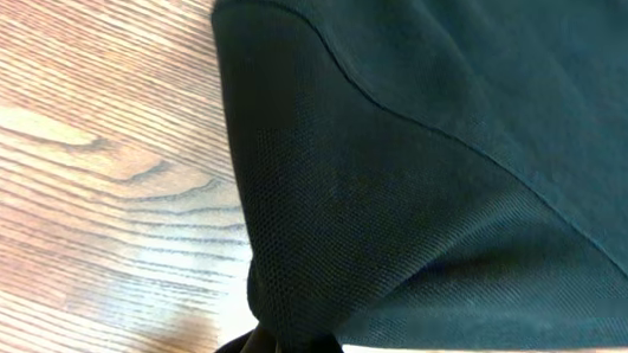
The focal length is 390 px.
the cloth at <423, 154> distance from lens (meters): 0.22
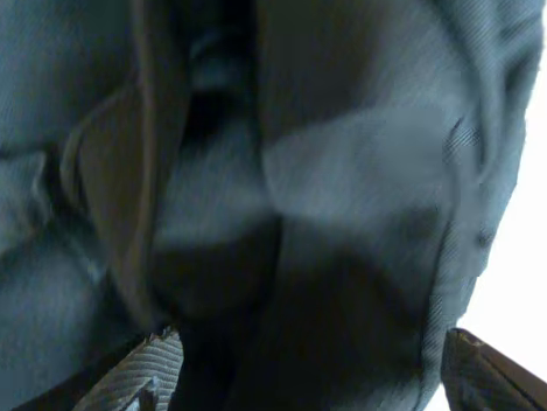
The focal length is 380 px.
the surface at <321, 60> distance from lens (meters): 0.10
